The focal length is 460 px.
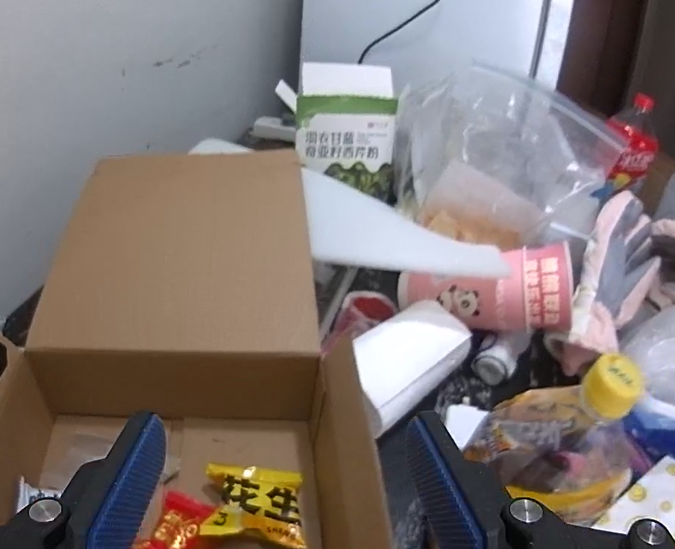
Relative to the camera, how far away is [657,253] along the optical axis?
0.494 m

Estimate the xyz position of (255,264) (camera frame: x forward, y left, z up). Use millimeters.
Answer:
(377, 68, 8)

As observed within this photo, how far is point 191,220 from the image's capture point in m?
0.401

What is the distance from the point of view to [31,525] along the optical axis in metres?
0.061

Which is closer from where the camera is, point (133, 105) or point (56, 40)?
point (56, 40)

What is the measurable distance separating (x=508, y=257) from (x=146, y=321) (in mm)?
326

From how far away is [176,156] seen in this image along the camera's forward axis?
467mm

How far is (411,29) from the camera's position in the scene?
2.512 ft

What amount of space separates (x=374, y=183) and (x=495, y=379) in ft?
1.020

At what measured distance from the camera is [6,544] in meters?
0.054

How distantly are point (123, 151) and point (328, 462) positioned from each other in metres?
0.508

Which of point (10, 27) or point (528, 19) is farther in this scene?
point (528, 19)

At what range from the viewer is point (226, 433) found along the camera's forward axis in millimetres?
357

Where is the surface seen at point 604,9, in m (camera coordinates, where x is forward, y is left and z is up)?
(2.606, -2.061, 1.987)

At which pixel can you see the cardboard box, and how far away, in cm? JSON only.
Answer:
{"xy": [177, 265], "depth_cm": 36.5}

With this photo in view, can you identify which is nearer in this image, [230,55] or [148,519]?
[148,519]

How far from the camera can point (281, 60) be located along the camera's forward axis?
0.951 metres

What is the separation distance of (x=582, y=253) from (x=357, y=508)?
40.3 cm
